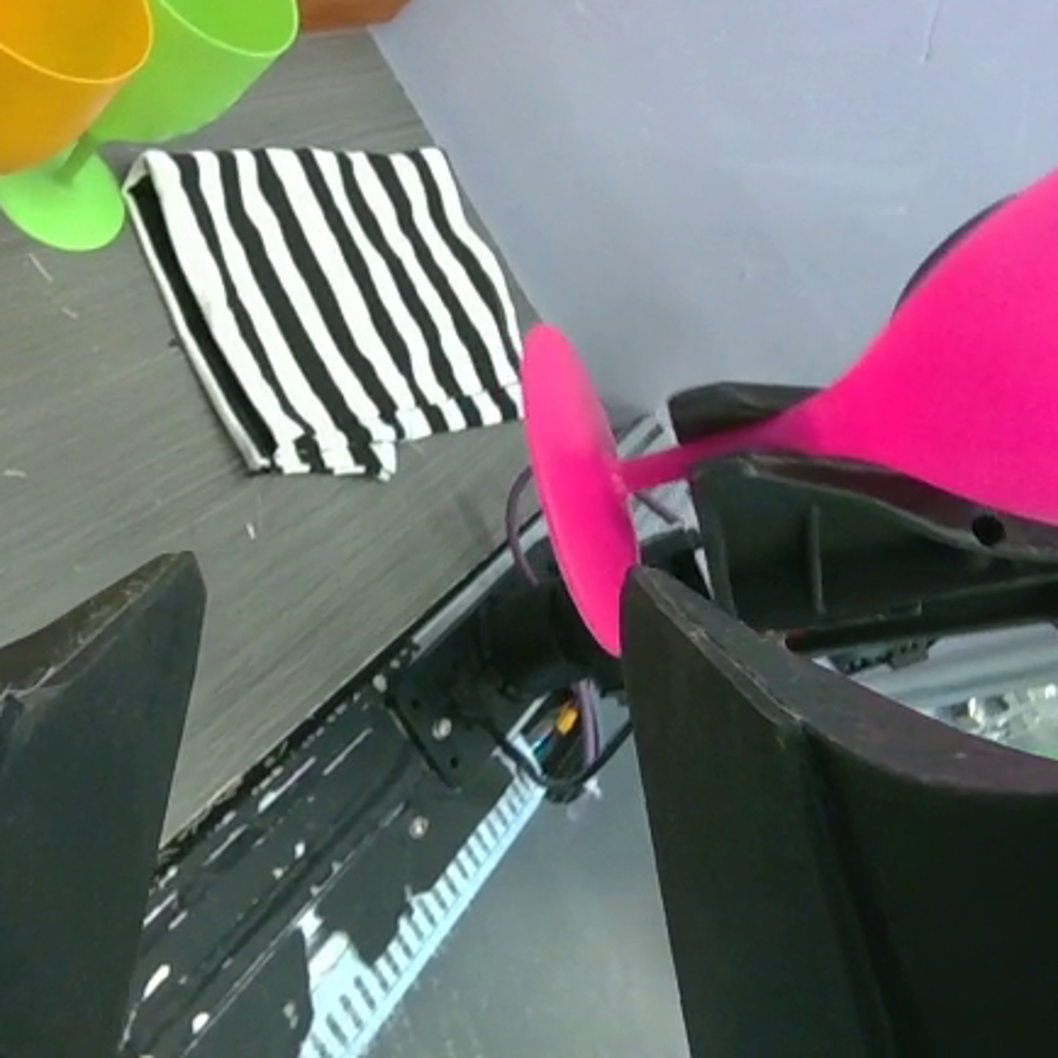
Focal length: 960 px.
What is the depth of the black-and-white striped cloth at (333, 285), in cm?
62.1
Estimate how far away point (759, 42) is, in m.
0.656
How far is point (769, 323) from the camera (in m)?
0.735
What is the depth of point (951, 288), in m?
0.166
